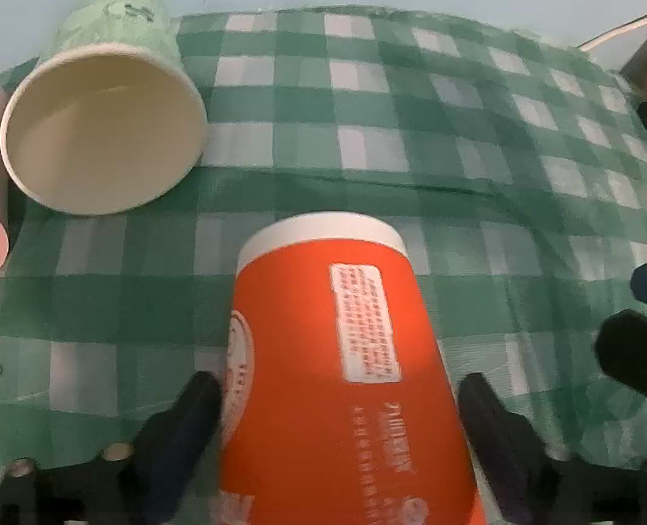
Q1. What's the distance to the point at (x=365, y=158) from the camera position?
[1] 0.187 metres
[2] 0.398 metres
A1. 1

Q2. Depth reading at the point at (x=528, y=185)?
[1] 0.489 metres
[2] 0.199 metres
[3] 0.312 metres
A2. 2

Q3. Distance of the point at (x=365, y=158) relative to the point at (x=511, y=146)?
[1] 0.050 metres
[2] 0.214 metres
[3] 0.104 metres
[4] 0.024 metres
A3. 3

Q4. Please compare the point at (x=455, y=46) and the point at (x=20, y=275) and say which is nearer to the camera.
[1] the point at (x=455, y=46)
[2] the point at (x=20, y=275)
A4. 2

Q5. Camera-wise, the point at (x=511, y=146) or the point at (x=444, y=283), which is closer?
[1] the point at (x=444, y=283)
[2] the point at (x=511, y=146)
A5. 1

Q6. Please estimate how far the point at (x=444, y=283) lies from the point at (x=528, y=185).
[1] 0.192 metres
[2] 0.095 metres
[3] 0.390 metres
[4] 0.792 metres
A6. 2

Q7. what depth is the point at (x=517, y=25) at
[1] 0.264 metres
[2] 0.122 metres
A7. 1

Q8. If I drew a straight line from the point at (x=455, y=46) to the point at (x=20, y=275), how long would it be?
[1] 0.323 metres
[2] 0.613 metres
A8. 1

